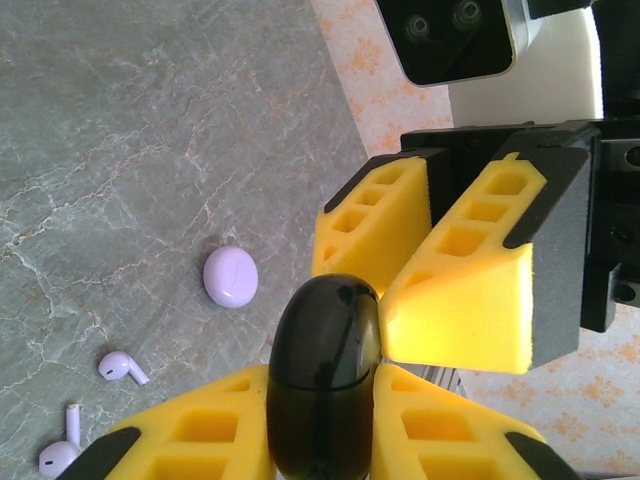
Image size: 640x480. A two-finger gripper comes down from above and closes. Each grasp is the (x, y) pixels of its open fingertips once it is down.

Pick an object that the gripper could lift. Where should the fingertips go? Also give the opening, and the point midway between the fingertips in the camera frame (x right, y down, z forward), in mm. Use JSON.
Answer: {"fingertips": [[214, 235], [234, 322]], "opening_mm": 71, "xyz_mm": [-73, 30, 316]}

